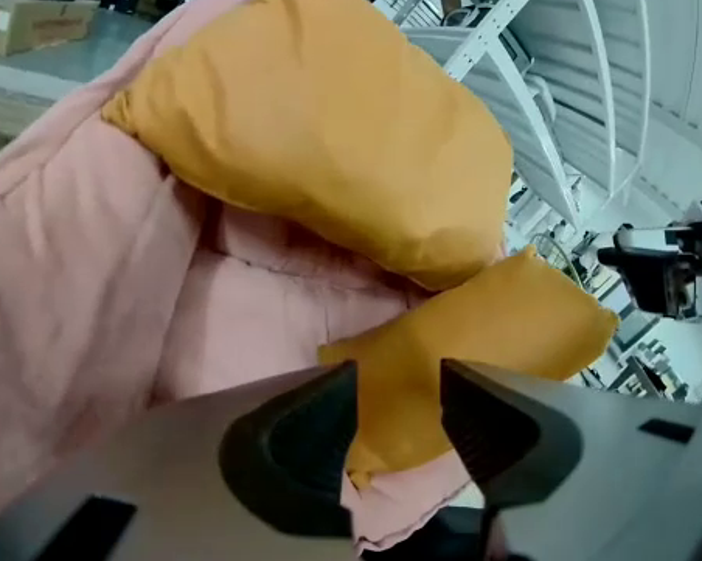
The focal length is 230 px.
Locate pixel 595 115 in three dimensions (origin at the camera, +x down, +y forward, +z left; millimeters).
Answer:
(-794, 589, -1181)

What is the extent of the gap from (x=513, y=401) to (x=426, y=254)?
0.739 feet

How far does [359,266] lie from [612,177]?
1.894 meters

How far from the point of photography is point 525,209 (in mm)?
1754

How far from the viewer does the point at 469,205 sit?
0.273 meters

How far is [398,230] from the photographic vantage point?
0.235m

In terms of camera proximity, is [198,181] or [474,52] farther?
[474,52]

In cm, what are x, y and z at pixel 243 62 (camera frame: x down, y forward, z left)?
(-16.5, 13.7, 9.5)

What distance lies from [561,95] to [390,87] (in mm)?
1406

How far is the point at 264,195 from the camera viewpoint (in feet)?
0.638

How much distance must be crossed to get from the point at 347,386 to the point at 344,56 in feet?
0.873

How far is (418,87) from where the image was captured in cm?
21.2

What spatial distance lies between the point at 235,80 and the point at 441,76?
259 mm

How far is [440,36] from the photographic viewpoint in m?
0.432

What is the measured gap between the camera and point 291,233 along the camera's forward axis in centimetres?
37.9

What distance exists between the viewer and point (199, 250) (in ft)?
1.033

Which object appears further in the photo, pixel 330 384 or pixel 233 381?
pixel 233 381

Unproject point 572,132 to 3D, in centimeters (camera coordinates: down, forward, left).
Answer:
(-92.9, 90.3, -139.5)

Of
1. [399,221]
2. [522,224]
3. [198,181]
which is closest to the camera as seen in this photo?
[198,181]

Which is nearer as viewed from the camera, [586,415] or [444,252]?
[586,415]

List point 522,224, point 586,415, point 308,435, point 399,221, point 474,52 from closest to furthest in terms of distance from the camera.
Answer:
point 586,415, point 308,435, point 399,221, point 474,52, point 522,224

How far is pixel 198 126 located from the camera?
5.66 inches

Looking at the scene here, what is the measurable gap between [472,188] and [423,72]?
16.9 cm
